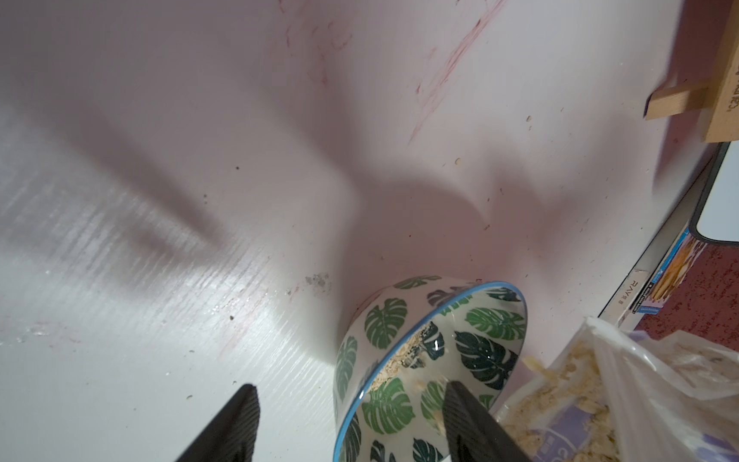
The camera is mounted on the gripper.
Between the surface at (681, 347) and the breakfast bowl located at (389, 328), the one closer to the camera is the breakfast bowl located at (389, 328).
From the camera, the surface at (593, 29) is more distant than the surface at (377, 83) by 7 cm.
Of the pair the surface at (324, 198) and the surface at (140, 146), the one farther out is the surface at (324, 198).
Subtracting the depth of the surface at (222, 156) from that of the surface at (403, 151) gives 4 cm.
